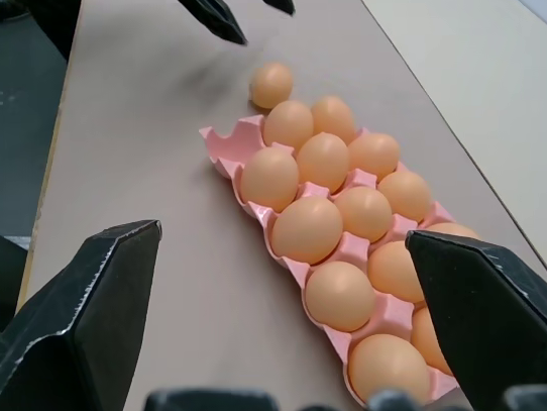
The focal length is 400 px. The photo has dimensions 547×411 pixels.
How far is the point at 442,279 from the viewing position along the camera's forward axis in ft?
0.287

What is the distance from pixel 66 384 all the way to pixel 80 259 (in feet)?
0.068

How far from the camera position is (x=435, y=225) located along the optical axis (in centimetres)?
27.7

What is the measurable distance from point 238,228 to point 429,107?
278 millimetres

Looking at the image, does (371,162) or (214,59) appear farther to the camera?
(214,59)

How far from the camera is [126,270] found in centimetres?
7.5

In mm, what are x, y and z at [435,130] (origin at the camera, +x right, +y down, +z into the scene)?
(165, -76, 413)

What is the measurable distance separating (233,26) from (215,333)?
238mm

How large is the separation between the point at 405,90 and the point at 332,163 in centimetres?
22.3

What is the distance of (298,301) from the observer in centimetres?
25.6

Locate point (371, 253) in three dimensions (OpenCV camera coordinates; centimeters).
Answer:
(6.4, 3.1, 26.1)

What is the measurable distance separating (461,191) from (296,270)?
0.204 meters

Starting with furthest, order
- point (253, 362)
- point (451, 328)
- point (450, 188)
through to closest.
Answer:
1. point (450, 188)
2. point (253, 362)
3. point (451, 328)

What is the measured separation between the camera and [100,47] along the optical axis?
1.251 feet

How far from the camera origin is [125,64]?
37.3 cm

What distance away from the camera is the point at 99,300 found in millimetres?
62

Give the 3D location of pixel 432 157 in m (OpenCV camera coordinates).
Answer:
(0.149, -0.046, 0.381)

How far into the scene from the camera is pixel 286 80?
364 millimetres

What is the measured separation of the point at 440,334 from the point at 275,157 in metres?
0.195

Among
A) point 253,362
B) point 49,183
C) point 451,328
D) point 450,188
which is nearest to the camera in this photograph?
point 451,328

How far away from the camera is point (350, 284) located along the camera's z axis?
0.718 ft

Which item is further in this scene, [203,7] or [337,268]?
[203,7]

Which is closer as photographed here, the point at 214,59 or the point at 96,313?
the point at 96,313
